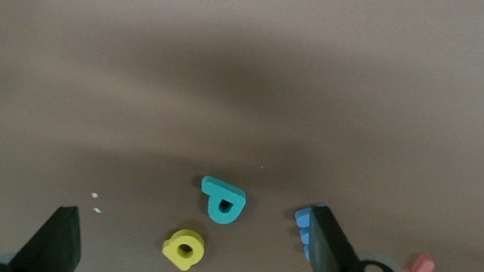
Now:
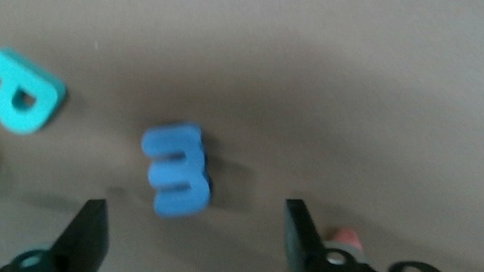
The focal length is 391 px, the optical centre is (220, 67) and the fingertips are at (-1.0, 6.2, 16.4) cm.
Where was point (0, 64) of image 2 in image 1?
[210, 188]
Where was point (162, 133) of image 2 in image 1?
[307, 212]
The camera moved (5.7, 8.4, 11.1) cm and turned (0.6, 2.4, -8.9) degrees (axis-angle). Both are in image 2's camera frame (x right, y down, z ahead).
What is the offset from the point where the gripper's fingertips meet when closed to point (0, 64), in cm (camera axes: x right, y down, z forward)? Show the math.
In image 1: (210, 188)
Lens distortion: small
With the camera's turn undone = (210, 188) rotated by (-0.6, -2.4, 8.9) degrees = (175, 189)
Shift in x = 175 − 0 = 175 px
Pixels from centre = 175 − 220 = -45 px
Depth = (focal length × move right − pixels from centre × move ahead) ÷ shift = (391 × 5.7 − (-45) × 11.1) ÷ 175 = (2228.7 − (-499.5)) ÷ 175 = 2728.2 ÷ 175 = 15.6 cm
Right of the camera = (x − centre x) × depth ÷ focal length = (0 − 220) × 15.6 ÷ 391 = -8.8 cm
Down from the camera = (y − centre y) × depth ÷ focal length = (64 − 67) × 15.6 ÷ 391 = -0.1 cm
From the fingertips = (right, down, depth) − fingertips = (-8.8, -0.1, 15.6) − (-1.0, 6.2, 16.4) = (-7.8, -6.3, -0.8) cm
Would the fingertips close on that exact spot? no
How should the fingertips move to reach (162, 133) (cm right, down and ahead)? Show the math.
In image 1: (307, 212)
Lens distortion: small
With the camera's turn undone = (307, 212) rotated by (-0.6, -2.4, 8.9) degrees = (267, 226)
Shift in x = 267 − 162 = 105 px
Pixels from centre = 267 − 220 = 47 px
Depth = (focal length × move right − pixels from centre × move ahead) ÷ shift = (391 × 5.7 − 47 × 11.1) ÷ 105 = (2228.7 − 521.7) ÷ 105 = 1707 ÷ 105 = 16.3 cm
Right of the camera = (x − centre x) × depth ÷ focal length = (162 − 220) × 16.3 ÷ 391 = -2.4 cm
Down from the camera = (y − centre y) × depth ÷ focal length = (133 − 67) × 16.3 ÷ 391 = 2.8 cm
From the fingertips = (right, down, depth) − fingertips = (-2.4, 2.8, 16.3) − (-1.0, 6.2, 16.4) = (-1.4, -3.4, -0.1) cm
Would the fingertips close on that exact spot? no
